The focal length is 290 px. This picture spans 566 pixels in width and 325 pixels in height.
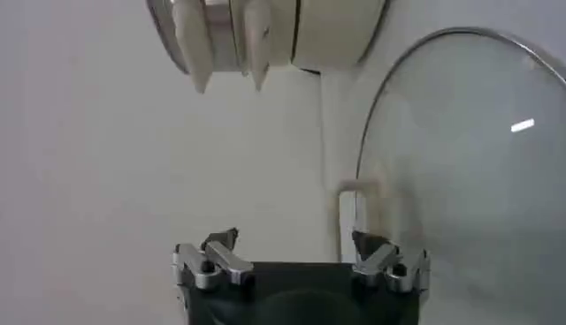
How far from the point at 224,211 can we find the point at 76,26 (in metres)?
0.509

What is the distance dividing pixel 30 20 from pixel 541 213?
86.5 centimetres

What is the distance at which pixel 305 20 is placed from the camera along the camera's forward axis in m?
0.280

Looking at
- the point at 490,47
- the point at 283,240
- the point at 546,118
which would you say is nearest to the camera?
the point at 546,118

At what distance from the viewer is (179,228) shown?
1.788 ft

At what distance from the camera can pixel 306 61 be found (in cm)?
33.8

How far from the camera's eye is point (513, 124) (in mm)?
143

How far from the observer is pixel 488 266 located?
0.520 ft

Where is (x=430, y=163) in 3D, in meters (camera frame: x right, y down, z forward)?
(0.110, 0.001, 0.214)

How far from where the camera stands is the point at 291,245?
549 millimetres

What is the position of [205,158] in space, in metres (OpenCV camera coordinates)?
(-0.149, -0.009, 0.575)

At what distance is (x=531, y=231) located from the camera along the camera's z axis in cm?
13.4

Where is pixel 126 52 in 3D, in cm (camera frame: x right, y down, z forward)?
(-32.8, -23.4, 61.2)

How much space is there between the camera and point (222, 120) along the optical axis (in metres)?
0.593

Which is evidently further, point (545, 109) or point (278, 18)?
point (278, 18)

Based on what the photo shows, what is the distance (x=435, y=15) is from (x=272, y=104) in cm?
42.1

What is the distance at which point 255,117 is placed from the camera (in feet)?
1.964

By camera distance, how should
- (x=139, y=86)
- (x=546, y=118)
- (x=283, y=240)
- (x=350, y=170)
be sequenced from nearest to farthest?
(x=546, y=118) → (x=350, y=170) → (x=283, y=240) → (x=139, y=86)

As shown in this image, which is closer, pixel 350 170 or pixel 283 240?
pixel 350 170

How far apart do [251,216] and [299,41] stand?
0.350m

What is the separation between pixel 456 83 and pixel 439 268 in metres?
0.126

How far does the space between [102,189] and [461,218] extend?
58.5 cm

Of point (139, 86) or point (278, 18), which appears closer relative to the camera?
point (278, 18)
